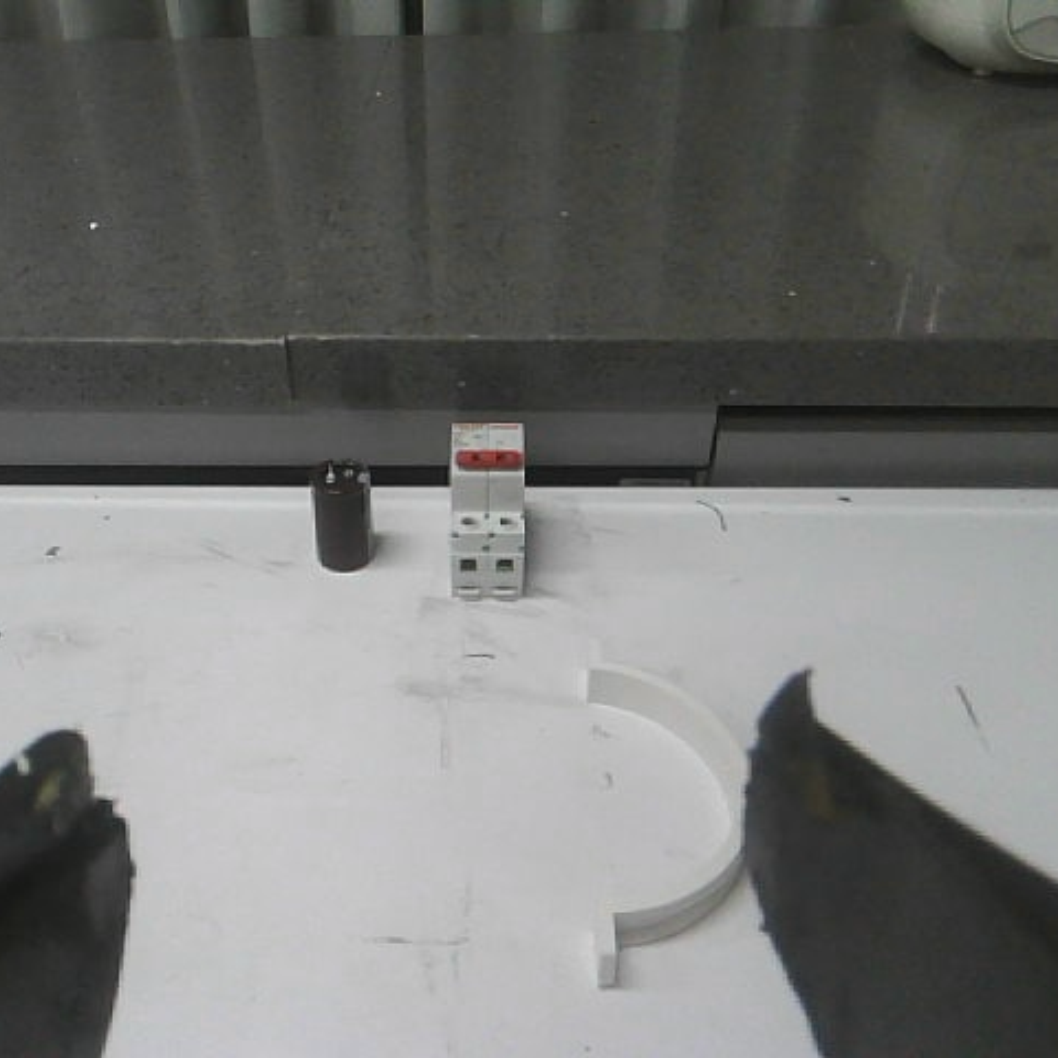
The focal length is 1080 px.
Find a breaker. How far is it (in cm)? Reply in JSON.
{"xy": [488, 450], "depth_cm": 51.0}
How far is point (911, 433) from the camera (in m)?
0.581
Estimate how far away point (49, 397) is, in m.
0.586
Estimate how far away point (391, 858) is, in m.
0.417
